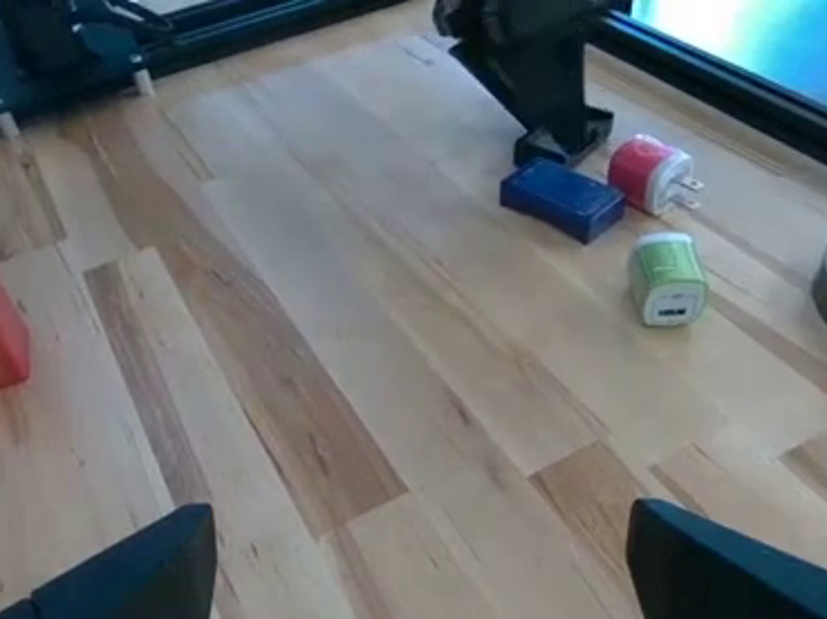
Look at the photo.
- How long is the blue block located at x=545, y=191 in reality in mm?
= 64
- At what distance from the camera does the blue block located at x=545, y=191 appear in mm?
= 400
